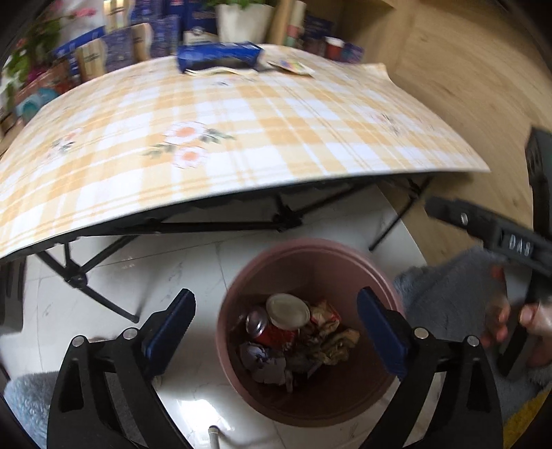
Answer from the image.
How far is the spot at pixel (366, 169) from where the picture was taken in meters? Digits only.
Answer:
0.167
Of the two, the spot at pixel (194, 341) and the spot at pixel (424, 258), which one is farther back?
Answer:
spot at pixel (424, 258)
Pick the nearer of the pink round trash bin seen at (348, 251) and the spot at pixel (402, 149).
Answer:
spot at pixel (402, 149)
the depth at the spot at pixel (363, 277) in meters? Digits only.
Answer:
0.309
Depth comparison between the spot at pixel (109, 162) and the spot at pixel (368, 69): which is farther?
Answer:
spot at pixel (368, 69)
